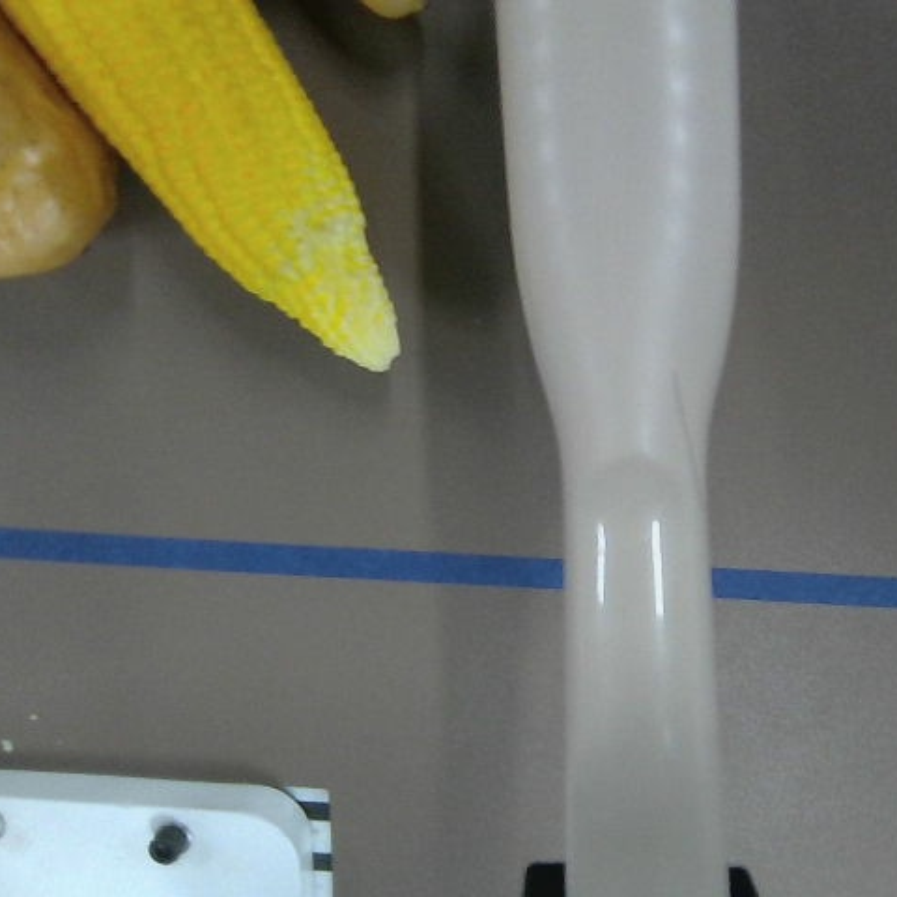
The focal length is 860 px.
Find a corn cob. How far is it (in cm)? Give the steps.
Pixel: (185, 83)
Opposite edges: (168, 206), (303, 92)
Size in the image = √((303 − 168)² + (206 − 92)²) = 177 px
Real size ≈ 4.2 cm
Depth = focal length × real size / size in the image = 860 × 4.2 / 177 = 20.4 cm
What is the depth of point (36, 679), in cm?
27.5
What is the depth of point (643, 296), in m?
0.120
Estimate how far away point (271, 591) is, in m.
0.268
